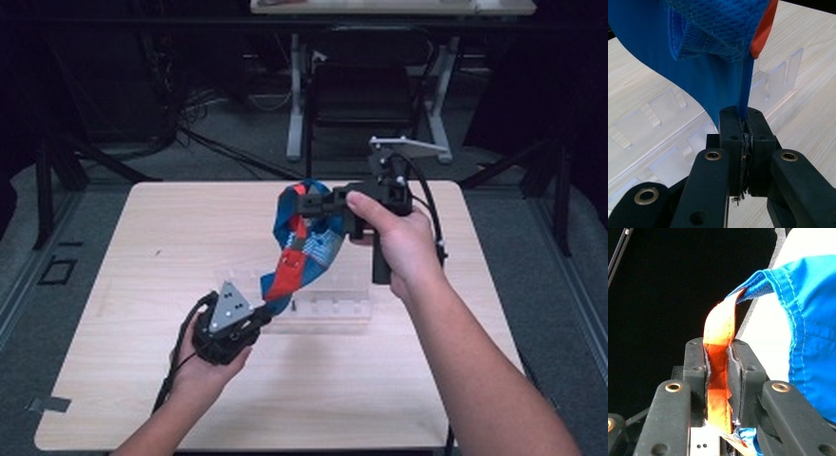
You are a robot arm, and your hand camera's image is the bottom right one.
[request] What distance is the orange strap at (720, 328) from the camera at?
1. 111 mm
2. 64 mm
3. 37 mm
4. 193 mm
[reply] 1.
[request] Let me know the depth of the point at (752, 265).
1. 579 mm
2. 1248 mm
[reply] 2.
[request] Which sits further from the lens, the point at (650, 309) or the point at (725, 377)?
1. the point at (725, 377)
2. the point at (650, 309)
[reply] 2.
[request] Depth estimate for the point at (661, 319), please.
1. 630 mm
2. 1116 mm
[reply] 2.
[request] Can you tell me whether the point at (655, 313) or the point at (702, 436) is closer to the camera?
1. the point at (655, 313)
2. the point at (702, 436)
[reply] 2.
